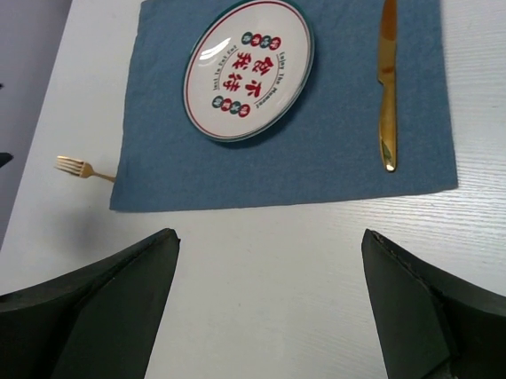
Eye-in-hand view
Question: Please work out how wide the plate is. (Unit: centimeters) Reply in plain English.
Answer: About 19.8cm, judging by the image.

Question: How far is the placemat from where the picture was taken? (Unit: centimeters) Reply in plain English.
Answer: The camera is 39.0cm from the placemat.

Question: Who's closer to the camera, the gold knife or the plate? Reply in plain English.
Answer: The gold knife is closer.

